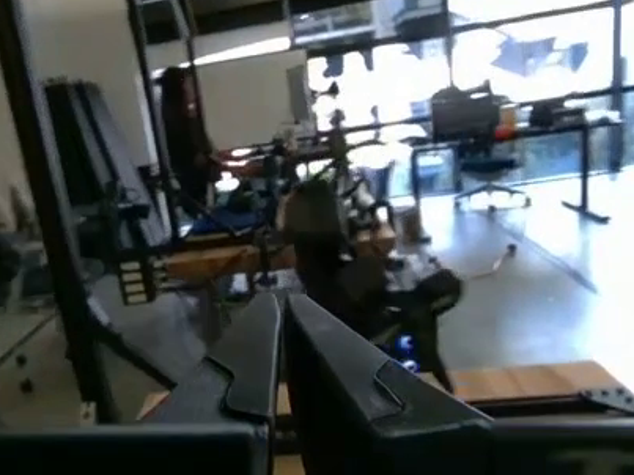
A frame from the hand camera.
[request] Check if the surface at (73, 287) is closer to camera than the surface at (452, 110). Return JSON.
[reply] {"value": true}
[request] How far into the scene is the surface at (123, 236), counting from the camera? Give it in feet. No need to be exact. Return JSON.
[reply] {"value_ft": 6}
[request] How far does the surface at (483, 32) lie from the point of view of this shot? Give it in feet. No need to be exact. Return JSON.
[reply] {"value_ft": 13}
